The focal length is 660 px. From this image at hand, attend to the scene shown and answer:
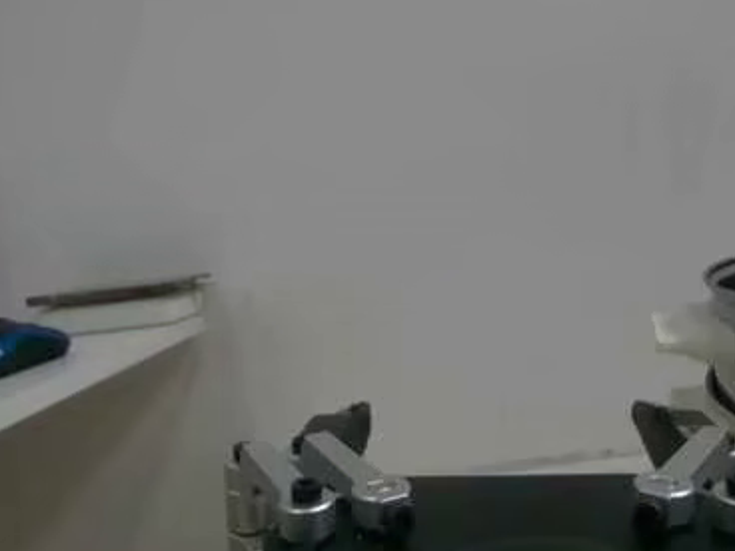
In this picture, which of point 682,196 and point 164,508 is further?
point 164,508

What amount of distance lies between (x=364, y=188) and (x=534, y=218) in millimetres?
170

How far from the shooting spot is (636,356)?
641 millimetres

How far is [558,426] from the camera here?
0.669 meters

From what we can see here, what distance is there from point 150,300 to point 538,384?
381 mm

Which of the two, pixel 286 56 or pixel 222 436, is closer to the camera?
pixel 286 56

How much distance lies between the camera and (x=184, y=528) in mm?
744

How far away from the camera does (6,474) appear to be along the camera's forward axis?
75.5cm

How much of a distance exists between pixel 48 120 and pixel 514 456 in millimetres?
578

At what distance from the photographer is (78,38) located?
67.8 centimetres

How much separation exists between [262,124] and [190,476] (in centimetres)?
37.4

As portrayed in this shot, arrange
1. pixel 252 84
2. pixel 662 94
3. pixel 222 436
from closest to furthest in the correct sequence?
pixel 662 94
pixel 252 84
pixel 222 436

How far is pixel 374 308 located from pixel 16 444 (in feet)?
1.318

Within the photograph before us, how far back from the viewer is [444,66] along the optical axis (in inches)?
24.59

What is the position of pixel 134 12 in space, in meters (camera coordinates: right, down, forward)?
(-0.221, -0.254, 0.666)

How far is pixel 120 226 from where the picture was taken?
2.288 feet

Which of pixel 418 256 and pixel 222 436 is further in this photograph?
pixel 222 436

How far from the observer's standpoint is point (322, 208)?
66.3 centimetres

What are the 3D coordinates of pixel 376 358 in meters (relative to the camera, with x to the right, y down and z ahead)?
(0.012, 0.084, 0.681)

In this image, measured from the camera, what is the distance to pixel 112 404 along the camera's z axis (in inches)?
28.58

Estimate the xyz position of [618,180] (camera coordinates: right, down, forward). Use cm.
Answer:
(24.6, -9.3, 61.4)

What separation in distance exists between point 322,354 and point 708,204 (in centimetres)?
41.5

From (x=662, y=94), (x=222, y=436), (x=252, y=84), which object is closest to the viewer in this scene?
(x=662, y=94)
